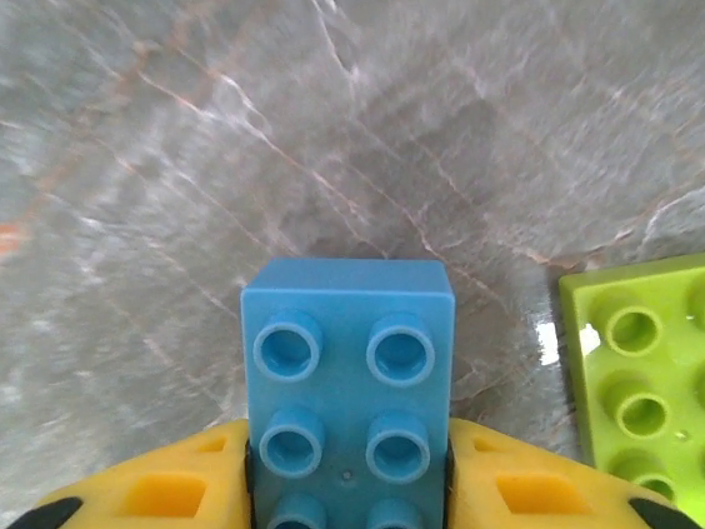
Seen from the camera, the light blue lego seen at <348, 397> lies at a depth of 0.077 m.
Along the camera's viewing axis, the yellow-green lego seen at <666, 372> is 0.087 m out.
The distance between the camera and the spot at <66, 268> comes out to 0.109 m.
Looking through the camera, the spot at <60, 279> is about 0.110 m away.
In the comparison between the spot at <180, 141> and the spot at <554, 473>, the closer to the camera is the spot at <554, 473>.
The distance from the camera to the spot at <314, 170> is 0.098 m.
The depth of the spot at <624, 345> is 0.086 m.
